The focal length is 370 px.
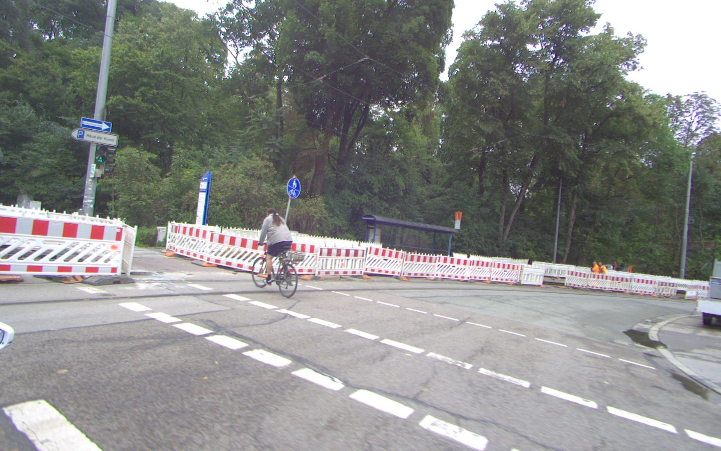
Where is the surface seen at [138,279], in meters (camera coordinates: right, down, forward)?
(-4.71, 0.88, 7.79)

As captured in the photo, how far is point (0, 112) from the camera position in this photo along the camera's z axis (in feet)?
70.4

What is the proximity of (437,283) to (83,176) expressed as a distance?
24.6 meters

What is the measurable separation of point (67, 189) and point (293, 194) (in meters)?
18.1

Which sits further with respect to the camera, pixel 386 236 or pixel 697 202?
pixel 697 202

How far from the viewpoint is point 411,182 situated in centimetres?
2549

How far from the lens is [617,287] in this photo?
2419cm

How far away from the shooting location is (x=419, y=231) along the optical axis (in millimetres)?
28332

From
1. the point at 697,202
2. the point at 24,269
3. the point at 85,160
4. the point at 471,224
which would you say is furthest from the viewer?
the point at 697,202

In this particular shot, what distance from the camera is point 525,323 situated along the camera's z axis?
908cm

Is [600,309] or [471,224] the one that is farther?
[471,224]

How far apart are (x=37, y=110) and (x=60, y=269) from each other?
27.6 meters

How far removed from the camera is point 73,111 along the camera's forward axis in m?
25.5

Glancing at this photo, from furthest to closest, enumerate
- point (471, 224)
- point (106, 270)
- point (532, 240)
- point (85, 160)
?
point (532, 240)
point (471, 224)
point (85, 160)
point (106, 270)

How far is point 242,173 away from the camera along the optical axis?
17.3m

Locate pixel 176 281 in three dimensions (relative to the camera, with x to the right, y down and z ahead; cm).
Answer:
(-412, 98, 822)

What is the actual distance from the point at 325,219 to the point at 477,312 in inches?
523

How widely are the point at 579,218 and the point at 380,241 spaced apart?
22.5 meters

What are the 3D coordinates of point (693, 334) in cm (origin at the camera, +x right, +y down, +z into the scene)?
(982, 282, 1098)

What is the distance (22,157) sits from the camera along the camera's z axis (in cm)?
2137

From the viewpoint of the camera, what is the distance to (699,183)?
117ft

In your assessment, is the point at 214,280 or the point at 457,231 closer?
the point at 214,280

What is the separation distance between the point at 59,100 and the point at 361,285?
27233mm
